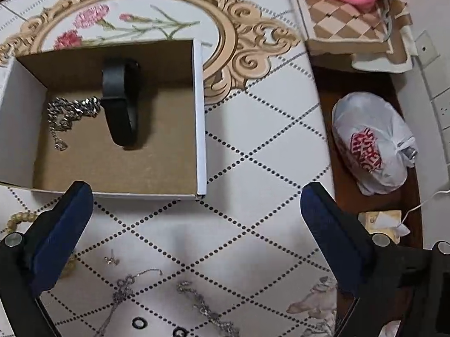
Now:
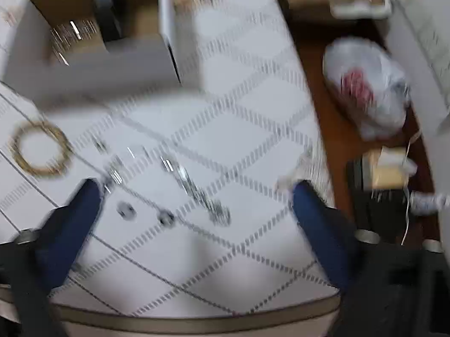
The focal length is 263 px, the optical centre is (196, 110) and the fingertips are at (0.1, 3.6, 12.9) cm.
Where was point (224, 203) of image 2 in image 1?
[235, 324]
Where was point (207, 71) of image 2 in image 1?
[233, 181]
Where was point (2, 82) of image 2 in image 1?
out of view
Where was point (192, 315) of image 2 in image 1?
out of view
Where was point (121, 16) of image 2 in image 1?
[136, 100]
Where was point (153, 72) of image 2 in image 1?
[176, 199]
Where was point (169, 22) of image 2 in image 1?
[203, 157]
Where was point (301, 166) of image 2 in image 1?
[314, 293]
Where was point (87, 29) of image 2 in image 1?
[92, 105]
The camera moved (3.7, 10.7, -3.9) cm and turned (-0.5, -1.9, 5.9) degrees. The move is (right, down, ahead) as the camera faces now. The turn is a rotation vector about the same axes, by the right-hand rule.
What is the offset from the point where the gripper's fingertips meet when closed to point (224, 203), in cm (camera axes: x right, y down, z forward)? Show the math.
Match in image 1: (235, 324)
Lens distortion: too large to triangulate
Estimated depth ≈ 21.8 cm
Right of the camera ≈ 2.5 cm
Down from the camera ≈ 8.1 cm
Offset = (right, down, depth) − fingertips = (2.5, 8.1, 21.8) − (0.1, 3.6, 12.9) = (2.4, 4.5, 8.9) cm
Between the fingers? no
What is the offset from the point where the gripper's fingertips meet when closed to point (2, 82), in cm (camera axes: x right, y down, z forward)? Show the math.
Match in image 1: out of view, so can't triangulate
Estimated depth ≈ 21.1 cm
Right of the camera ≈ -19.6 cm
Down from the camera ≈ -2.9 cm
Offset = (right, down, depth) − fingertips = (-19.6, -2.9, 21.1) − (0.1, 3.6, 12.9) = (-19.7, -6.5, 8.2) cm
Between the fingers? no
